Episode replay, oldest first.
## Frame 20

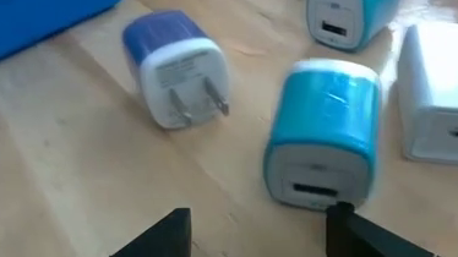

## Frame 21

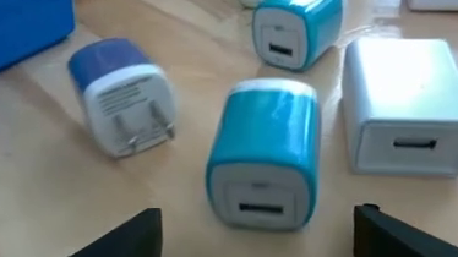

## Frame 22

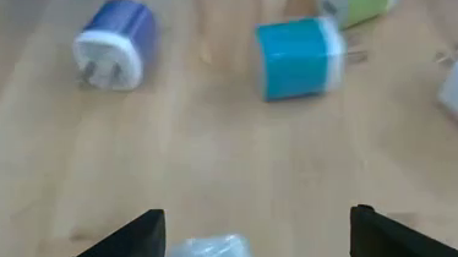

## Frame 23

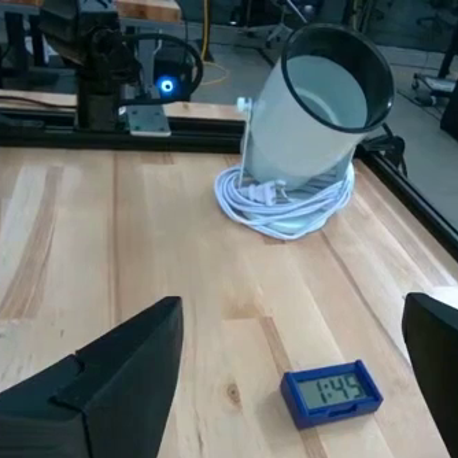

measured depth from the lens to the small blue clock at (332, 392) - 305 millimeters
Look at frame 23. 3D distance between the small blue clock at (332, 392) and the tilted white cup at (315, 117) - 213 millimeters
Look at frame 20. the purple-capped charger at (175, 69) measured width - 30 millimeters
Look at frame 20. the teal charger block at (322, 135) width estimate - 27 millimeters
